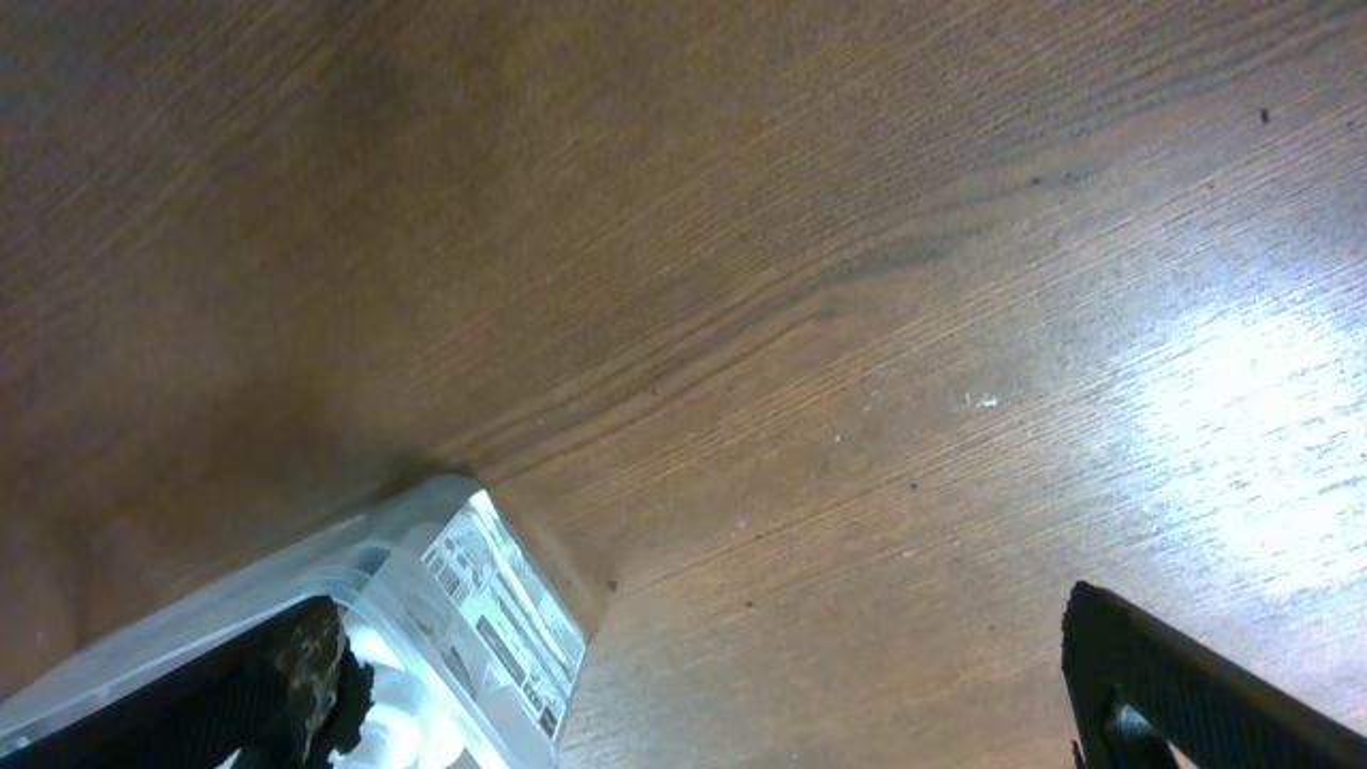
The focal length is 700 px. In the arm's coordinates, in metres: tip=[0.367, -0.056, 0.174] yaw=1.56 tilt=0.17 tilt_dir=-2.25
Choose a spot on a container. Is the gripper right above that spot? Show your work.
Container: at (458, 620)
Going straight down, the gripper lands at: (744, 323)
Gap right in the image: about -0.095 m
Gap up in the image: about -0.097 m
Image right, in the arm's axes = (cos(yaw), sin(yaw)) = (cos(1.56), sin(1.56)) = (0.011, 1.000)
Image up, in the arm's axes = (-sin(yaw), cos(yaw)) = (-1.000, 0.011)
Move = gap right * image right + gap up * image up = -0.095 * (0.011, 1.000) + (-0.097) * (-1.000, 0.011) = (0.096, -0.096) m
New position = tip + move = (0.367, -0.056) + (0.096, -0.096) = (0.463, -0.152) m
Length of the move = sqrt(0.096^2 + (-0.096)^2) = 0.136 m
Lined up (within 0.02 m)? 0.136 >= 0.02, so no
